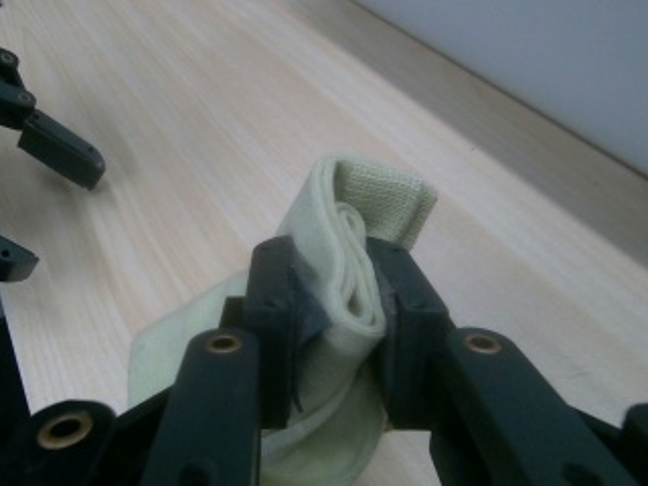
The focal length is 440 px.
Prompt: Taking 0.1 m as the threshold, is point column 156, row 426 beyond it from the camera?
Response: No

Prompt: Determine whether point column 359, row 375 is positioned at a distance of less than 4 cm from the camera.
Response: No

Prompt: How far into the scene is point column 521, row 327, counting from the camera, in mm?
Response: 161

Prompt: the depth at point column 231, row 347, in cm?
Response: 6.7

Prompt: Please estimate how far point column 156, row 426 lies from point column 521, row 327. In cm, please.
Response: 13.5

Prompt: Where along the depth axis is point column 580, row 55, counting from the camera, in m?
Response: 0.165

